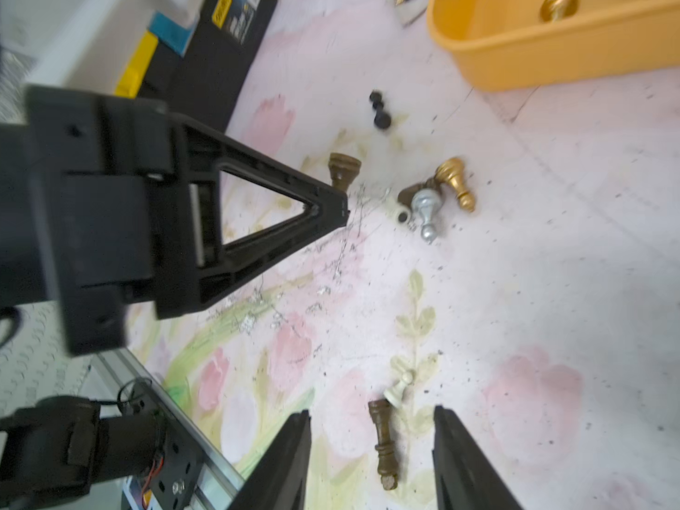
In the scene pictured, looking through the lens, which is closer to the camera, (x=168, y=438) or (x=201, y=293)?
(x=201, y=293)

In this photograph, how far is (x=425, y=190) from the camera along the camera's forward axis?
9.82 inches

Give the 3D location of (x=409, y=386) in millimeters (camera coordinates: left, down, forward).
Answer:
(-56, 96, 240)

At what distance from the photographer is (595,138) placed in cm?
20.0

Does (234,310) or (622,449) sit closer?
(622,449)

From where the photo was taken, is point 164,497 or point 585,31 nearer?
point 585,31

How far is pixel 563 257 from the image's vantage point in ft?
0.64

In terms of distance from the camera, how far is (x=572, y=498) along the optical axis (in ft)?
0.54

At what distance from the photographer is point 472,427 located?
0.672ft

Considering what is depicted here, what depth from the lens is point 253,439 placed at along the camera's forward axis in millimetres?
326

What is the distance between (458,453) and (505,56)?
0.768ft

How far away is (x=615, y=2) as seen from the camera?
209 mm

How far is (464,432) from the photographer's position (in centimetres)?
8.0

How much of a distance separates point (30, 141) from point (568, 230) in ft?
0.84

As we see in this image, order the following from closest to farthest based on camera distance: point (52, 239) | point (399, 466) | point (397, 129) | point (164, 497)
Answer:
1. point (52, 239)
2. point (399, 466)
3. point (397, 129)
4. point (164, 497)

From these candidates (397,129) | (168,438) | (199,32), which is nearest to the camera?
(397,129)

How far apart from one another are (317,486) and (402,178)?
0.26 m

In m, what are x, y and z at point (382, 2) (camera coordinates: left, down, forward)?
(-0.055, -0.293, 0.379)

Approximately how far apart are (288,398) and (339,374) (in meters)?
0.07

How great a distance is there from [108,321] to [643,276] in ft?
0.83

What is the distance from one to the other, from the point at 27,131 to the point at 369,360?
239 millimetres

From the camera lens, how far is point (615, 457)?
6.19 inches

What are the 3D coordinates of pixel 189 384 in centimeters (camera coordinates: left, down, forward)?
(18.9, 15.4, 41.8)
